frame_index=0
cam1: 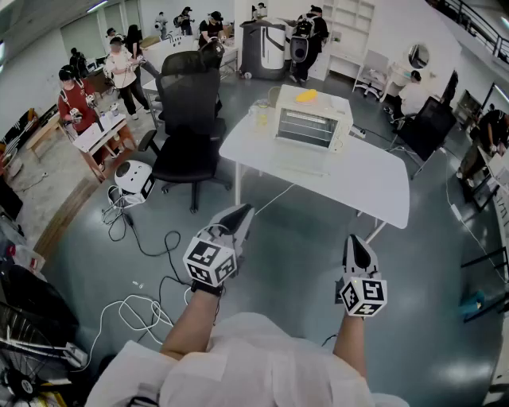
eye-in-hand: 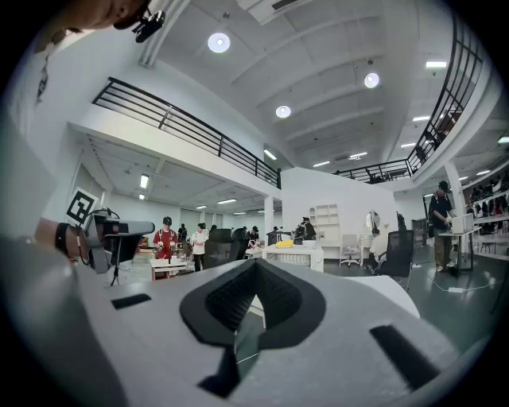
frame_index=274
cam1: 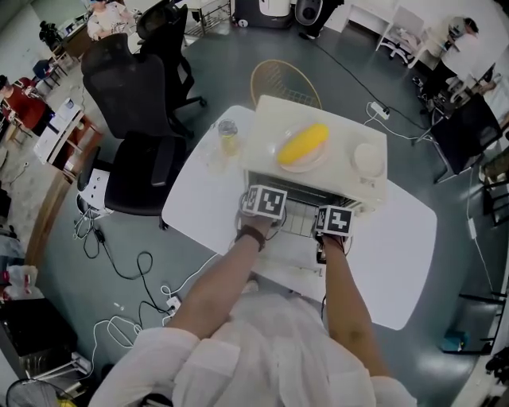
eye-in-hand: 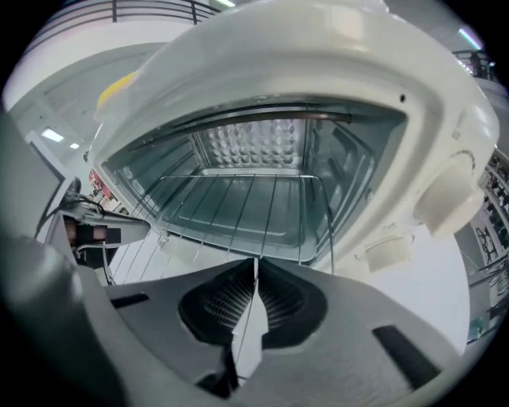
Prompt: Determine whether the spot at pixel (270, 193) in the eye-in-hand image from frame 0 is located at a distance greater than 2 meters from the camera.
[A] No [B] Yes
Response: [B]

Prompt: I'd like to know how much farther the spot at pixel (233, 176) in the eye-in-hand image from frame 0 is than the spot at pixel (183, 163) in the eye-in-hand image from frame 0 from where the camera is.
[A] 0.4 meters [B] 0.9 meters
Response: [B]

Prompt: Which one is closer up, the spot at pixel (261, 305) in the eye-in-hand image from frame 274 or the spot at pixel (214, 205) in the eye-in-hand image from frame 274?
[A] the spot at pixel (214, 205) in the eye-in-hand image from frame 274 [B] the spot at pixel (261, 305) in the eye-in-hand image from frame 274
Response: [B]

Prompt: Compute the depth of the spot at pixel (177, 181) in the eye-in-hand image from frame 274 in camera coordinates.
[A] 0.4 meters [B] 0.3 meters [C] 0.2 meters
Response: [B]

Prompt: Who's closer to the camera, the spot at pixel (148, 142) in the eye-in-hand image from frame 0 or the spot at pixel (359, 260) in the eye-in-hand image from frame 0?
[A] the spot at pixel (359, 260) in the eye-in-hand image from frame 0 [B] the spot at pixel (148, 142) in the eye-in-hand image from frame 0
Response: [B]

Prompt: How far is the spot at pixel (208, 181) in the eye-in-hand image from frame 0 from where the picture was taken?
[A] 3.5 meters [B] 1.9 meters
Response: [A]

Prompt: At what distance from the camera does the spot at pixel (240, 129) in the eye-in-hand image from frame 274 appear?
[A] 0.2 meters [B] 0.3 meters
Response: [B]

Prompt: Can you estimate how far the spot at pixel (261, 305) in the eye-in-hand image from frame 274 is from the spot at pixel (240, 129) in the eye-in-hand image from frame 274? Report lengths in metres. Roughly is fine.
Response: 0.4 meters

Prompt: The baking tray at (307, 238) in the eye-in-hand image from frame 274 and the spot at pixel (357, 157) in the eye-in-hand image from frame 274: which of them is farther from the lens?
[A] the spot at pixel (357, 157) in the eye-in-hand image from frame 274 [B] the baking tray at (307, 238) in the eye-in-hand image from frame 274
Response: [B]

